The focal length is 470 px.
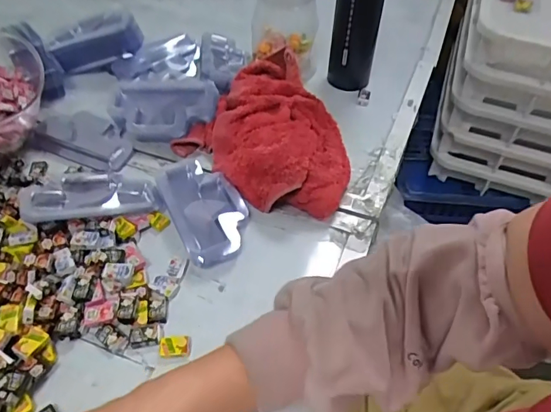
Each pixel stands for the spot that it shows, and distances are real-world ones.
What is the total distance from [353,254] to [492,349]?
0.225m

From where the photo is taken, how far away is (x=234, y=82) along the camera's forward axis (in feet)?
1.964

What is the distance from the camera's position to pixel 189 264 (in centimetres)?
47.3

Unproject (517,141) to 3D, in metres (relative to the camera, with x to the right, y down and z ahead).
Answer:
(0.399, -0.106, 0.767)

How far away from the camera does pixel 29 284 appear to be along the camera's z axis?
42.3 cm

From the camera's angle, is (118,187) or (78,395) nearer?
(78,395)

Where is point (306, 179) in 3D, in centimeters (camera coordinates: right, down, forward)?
(3.3, -2.8, 49.7)

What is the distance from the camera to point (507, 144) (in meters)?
0.773

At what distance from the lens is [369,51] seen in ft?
2.543

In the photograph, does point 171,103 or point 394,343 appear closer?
point 394,343

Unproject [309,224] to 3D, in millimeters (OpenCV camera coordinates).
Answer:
(38, 21, 520)

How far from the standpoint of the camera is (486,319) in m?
0.268

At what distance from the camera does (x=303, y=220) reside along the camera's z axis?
522mm

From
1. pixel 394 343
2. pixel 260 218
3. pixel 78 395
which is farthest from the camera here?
pixel 260 218

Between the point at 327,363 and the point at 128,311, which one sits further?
the point at 128,311

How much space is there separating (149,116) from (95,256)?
0.214 meters

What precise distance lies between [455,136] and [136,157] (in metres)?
0.534

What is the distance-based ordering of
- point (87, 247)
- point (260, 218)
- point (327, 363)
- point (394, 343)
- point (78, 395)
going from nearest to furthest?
1. point (327, 363)
2. point (394, 343)
3. point (78, 395)
4. point (87, 247)
5. point (260, 218)

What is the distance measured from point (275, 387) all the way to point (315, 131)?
348mm

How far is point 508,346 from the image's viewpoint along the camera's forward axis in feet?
0.900

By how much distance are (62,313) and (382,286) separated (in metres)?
0.292

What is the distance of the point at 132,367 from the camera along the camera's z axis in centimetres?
40.8

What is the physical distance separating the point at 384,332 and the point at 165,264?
253 mm
